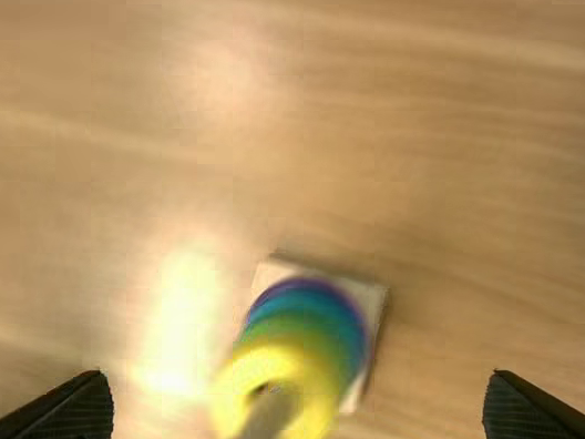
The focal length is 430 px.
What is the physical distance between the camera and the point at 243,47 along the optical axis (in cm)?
30.7

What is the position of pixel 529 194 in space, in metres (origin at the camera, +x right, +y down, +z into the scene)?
(0.155, -0.016, 0.279)

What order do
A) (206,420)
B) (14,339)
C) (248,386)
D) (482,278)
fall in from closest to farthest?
(248,386)
(482,278)
(206,420)
(14,339)

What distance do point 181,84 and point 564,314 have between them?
304mm

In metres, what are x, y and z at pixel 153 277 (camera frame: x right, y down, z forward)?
(-0.100, 0.042, 0.310)

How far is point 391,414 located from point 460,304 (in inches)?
3.46

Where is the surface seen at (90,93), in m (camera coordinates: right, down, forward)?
(-0.149, -0.093, 0.321)

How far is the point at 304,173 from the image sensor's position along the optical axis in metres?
0.298

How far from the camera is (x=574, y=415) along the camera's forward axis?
0.068 metres

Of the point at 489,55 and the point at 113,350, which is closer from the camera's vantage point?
the point at 489,55

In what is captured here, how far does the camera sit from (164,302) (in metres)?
0.308

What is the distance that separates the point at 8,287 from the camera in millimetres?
325

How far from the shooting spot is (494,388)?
0.089 metres

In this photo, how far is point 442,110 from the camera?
28.8 cm

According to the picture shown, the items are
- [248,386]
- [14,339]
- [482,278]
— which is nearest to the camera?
[248,386]

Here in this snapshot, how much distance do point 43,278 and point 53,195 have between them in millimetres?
63

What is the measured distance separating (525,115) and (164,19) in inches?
10.18

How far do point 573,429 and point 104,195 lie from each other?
315 mm

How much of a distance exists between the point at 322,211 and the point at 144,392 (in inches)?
7.28

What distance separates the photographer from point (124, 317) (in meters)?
0.312

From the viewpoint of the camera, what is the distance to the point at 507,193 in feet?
0.921

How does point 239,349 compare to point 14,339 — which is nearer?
point 239,349

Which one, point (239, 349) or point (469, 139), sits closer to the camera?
point (239, 349)
